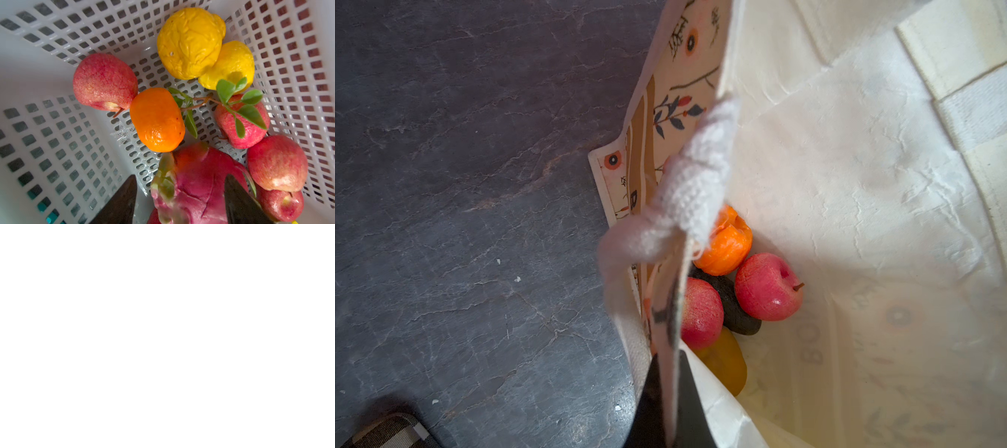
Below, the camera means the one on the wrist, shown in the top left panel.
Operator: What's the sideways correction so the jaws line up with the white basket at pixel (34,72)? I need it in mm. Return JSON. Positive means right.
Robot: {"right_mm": -116}
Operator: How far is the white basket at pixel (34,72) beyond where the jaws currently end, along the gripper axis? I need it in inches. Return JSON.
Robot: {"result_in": 2.1}
